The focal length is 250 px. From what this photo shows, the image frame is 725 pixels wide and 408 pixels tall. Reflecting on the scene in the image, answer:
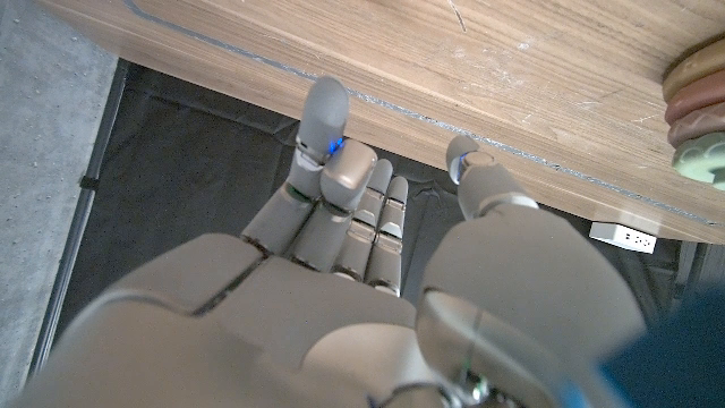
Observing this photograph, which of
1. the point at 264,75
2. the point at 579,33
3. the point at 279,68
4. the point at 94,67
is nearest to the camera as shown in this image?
the point at 579,33

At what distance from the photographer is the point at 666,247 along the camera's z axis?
731 millimetres

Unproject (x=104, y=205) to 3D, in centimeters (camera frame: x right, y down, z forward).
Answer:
(-59.4, -1.5, 57.4)

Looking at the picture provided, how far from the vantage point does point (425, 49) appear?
0.245 meters

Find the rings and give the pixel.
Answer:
[697,103]

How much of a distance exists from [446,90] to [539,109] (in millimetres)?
105

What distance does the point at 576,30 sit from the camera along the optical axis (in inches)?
7.08

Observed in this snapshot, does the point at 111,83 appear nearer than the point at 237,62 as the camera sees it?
No

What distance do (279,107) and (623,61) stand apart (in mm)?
540

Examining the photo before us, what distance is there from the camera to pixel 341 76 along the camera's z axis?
342mm

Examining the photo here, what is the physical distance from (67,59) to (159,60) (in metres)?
0.160

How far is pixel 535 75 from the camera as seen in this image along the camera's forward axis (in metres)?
0.235

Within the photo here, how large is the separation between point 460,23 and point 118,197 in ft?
2.456

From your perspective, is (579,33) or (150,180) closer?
(579,33)

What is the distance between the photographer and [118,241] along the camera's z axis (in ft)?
1.890

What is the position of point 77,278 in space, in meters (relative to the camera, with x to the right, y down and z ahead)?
(-0.653, 0.136, 0.572)

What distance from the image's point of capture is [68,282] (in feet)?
1.869

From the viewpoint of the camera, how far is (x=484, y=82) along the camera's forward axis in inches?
10.49
